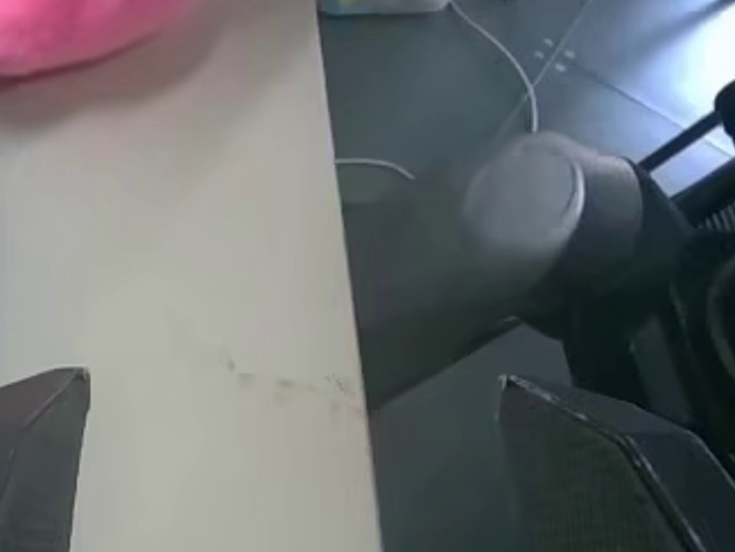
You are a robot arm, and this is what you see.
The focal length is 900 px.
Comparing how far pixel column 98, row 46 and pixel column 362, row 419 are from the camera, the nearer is pixel column 362, row 419.
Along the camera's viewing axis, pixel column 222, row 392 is 223 millimeters out.
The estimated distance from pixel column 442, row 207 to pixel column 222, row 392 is 253 millimeters.
